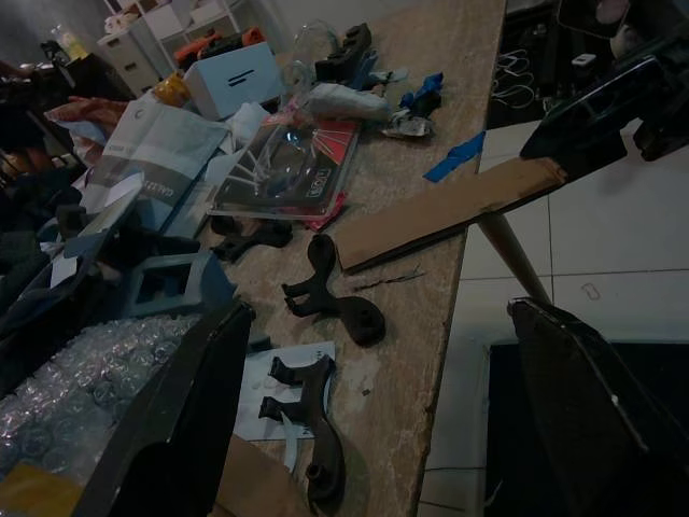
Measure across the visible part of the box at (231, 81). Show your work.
Physical span ≈ 11.6 cm
Opposite edges: (192, 97), (276, 63)
Span in the image = √((276 - 192)² + (97 - 63)²) = 91 px
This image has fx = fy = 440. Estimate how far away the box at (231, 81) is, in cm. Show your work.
Distance from the camera = focal length · physical span / span in the image = 440 · 11.6 / 91 = 56.1 cm
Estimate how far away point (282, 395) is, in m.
0.237
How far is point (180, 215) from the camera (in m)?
0.441
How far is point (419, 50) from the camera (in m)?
0.538
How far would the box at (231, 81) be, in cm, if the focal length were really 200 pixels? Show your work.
Distance from the camera = focal length · physical span / span in the image = 200 · 11.6 / 91 = 25.5 cm
